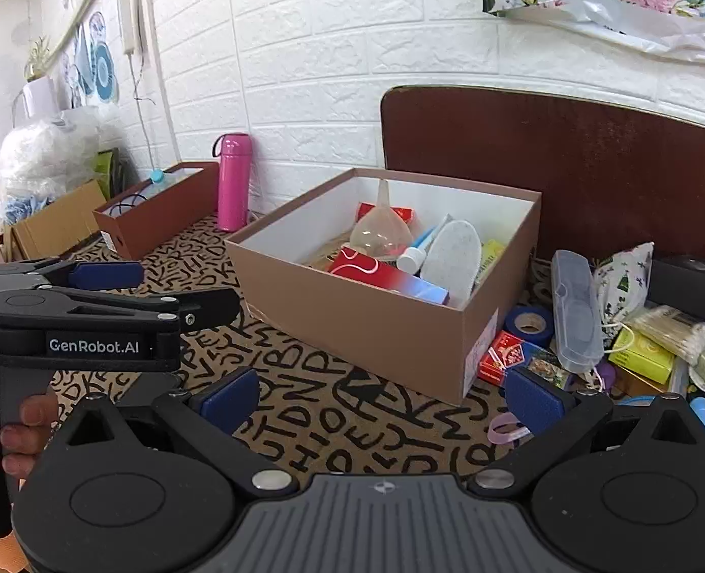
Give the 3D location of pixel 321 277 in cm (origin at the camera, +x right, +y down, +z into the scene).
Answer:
(-2.8, -0.8, 34.9)

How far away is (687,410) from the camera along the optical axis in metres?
0.061

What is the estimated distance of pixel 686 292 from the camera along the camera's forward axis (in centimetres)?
26.8

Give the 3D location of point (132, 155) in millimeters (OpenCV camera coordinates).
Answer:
(-760, -435, 1087)

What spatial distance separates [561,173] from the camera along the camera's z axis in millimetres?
404

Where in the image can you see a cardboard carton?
(54, 223)

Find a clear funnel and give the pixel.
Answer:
(382,234)

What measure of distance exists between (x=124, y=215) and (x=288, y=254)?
1.335ft

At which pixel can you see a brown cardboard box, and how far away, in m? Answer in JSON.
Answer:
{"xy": [364, 325], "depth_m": 0.350}

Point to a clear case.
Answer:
(575, 300)

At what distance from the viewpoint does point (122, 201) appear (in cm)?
80.3

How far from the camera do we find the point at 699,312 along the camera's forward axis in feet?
0.830

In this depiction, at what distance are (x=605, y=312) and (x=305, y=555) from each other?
0.386 m

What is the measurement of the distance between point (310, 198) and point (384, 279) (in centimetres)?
19.9

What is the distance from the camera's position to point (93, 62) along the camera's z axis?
3.249ft

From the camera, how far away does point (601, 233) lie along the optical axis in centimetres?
40.6

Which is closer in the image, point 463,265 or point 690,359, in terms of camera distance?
point 690,359

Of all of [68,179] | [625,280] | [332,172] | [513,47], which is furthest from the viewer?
[68,179]

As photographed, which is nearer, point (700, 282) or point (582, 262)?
point (700, 282)

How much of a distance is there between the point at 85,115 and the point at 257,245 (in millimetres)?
1049

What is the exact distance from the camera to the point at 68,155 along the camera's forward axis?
909mm
